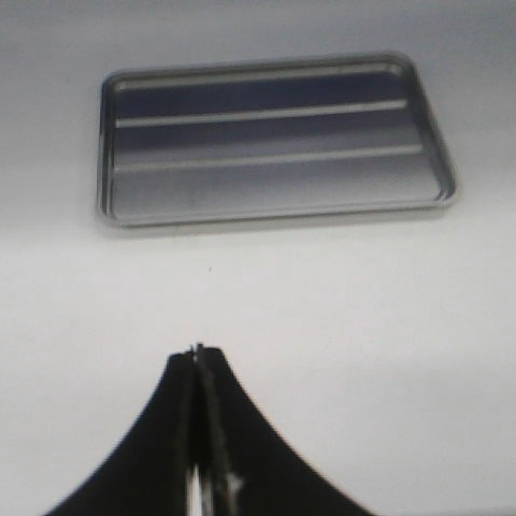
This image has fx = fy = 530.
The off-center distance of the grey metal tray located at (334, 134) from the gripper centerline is 3.9 inches to the right.
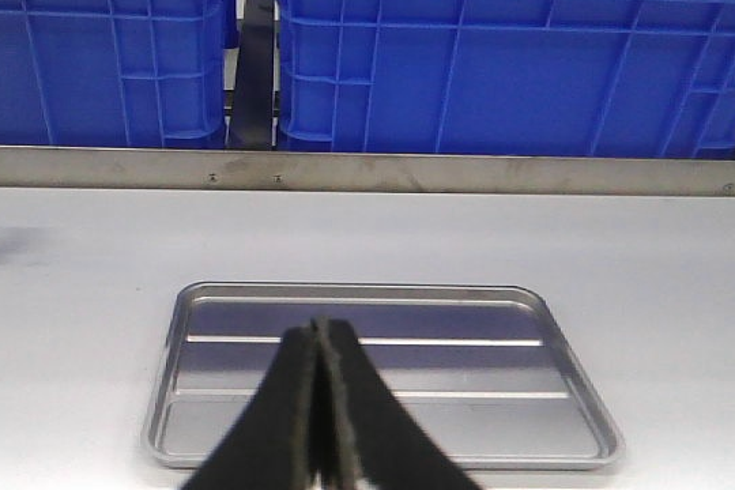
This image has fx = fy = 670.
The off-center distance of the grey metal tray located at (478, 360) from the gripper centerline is 3.8 inches to the right.
